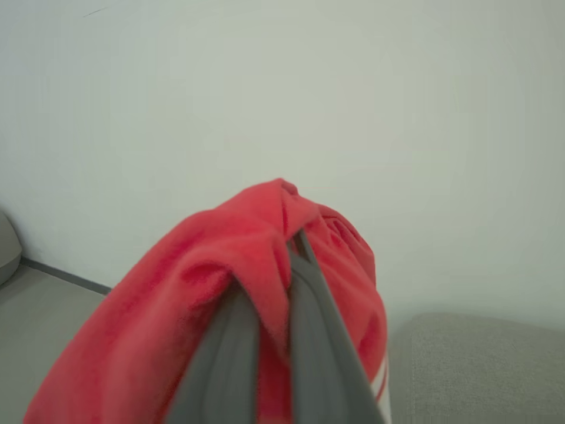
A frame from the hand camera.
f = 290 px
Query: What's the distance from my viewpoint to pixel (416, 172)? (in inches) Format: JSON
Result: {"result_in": 19}
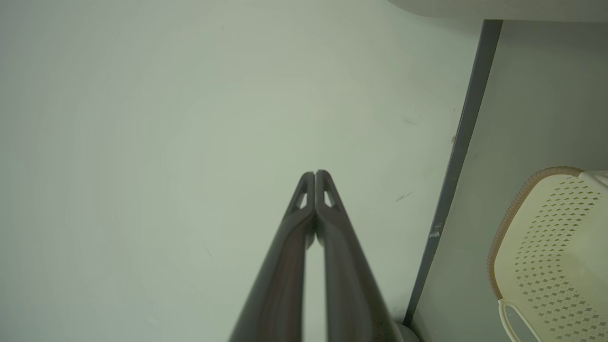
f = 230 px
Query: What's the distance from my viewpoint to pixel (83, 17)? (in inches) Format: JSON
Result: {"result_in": 16}
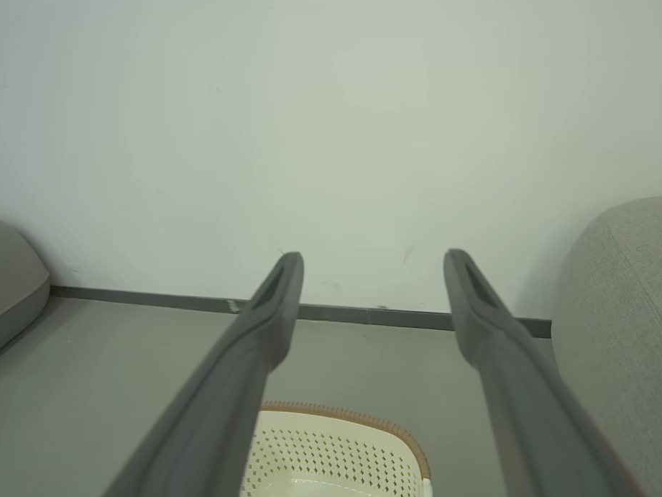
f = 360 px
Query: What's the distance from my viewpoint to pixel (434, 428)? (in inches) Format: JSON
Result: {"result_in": 23}
